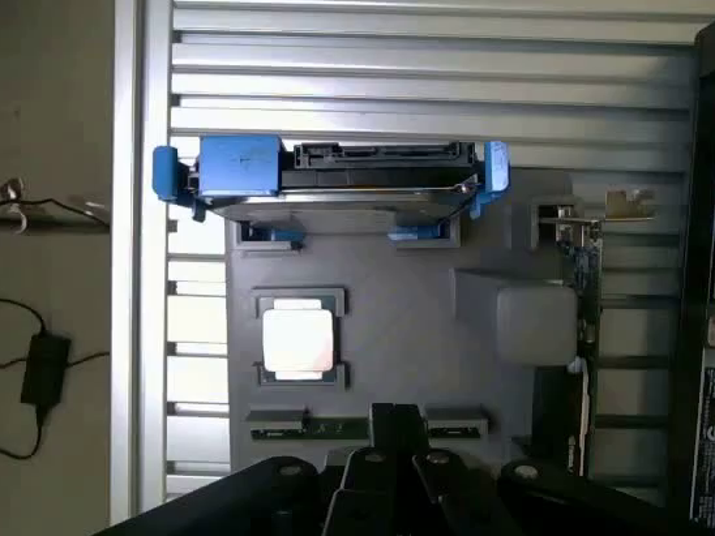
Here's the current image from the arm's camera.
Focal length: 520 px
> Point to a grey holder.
(407, 359)
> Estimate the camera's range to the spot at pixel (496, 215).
about 32.0 centimetres
